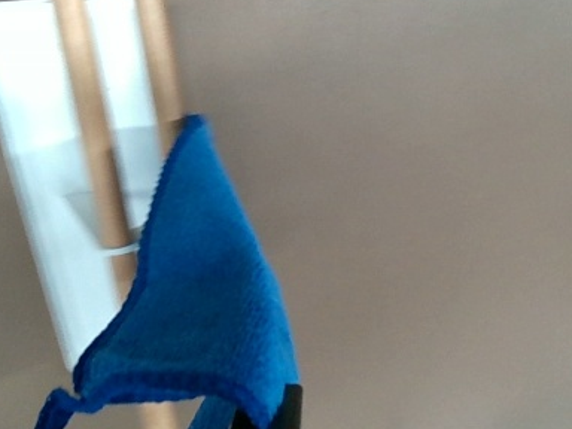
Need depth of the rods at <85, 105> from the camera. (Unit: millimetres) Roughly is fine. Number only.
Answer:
248
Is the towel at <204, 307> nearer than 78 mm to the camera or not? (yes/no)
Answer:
no
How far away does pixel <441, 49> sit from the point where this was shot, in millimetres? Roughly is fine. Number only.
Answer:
496
